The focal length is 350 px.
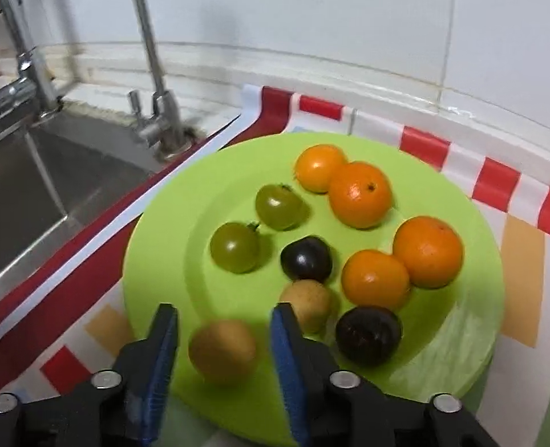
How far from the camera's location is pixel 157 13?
1.085ft

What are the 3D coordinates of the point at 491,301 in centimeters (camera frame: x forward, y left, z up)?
(15.9, -11.7, -4.1)

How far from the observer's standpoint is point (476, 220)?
19.8 centimetres

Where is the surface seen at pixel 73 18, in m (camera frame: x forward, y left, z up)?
(0.394, 0.287, 0.309)

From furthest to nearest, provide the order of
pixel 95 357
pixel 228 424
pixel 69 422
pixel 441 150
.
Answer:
1. pixel 441 150
2. pixel 95 357
3. pixel 228 424
4. pixel 69 422

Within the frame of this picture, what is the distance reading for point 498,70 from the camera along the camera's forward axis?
0.688 ft

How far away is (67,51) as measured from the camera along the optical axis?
444mm

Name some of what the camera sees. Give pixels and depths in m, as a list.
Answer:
- sink (1, 215): 0.420 m

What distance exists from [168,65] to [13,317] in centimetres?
31.0

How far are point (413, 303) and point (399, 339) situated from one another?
0.040 metres

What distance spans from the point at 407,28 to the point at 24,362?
13.56 inches

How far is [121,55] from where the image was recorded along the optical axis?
39.3 cm

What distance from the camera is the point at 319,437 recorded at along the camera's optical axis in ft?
0.215

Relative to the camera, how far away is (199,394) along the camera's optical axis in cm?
13.3

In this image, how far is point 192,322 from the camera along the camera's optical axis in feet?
0.540

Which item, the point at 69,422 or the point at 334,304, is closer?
the point at 69,422

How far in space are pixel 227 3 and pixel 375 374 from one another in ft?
1.063

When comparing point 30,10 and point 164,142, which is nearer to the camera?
point 164,142
